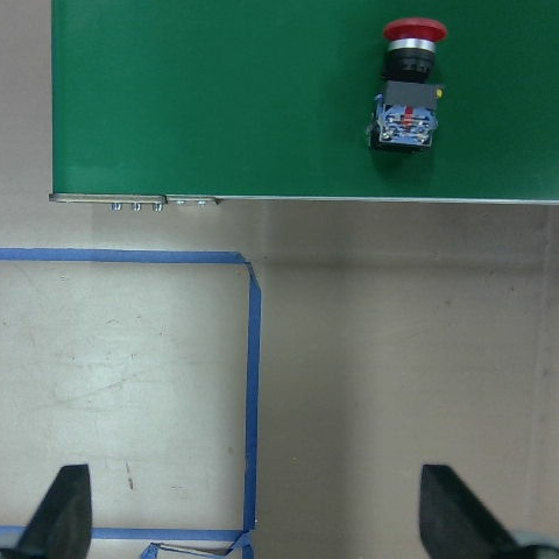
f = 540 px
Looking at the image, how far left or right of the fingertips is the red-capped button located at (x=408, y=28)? Right: 10.7 cm.
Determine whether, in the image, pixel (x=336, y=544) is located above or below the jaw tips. Below.
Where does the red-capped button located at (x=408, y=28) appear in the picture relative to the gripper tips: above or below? Above.
